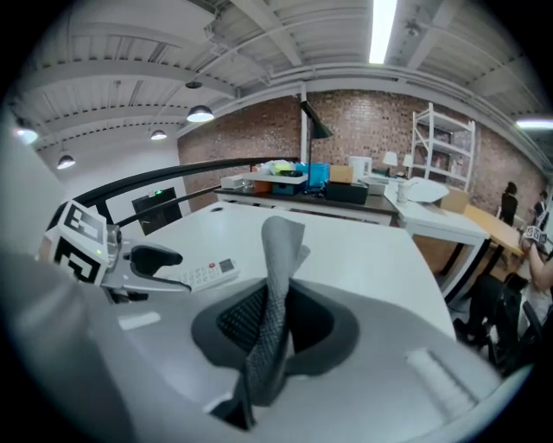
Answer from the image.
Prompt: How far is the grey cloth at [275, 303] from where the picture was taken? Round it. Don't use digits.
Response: Nine centimetres.

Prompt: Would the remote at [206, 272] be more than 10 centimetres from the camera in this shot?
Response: Yes.

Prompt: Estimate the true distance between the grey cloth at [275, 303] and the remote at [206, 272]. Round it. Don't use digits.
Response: Nineteen centimetres.

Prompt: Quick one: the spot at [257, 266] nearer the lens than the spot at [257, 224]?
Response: Yes.

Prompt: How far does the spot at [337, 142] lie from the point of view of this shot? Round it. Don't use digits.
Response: Two hundred nine centimetres.

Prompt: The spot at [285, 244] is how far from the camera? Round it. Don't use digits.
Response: Eleven centimetres.

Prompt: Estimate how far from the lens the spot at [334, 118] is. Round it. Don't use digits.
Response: One hundred ninety-four centimetres.

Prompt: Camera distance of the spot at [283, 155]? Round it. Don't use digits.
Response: Two hundred sixty-four centimetres.

